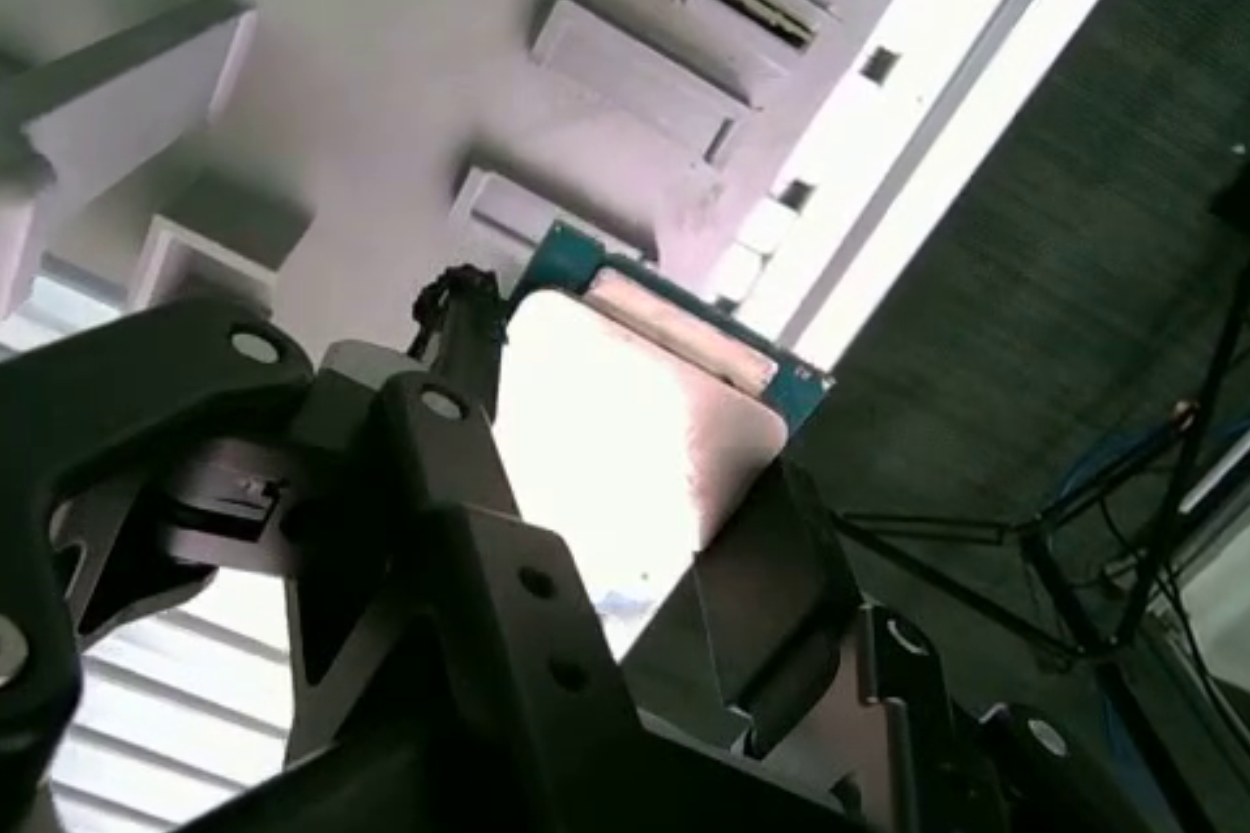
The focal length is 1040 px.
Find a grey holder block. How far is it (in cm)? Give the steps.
Position in the image: (671, 97)
Edge pixels: (543, 24), (730, 134)
Span in the image = sqrt((730 - 543)^2 + (134 - 24)^2) = 217 px
Physical span: about 5.5 cm
Distance = focal length * physical span / span in the image = 1040 * 5.5 / 217 = 26.4 cm
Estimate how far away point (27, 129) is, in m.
0.165
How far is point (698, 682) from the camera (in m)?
1.508
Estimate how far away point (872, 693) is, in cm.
10.7
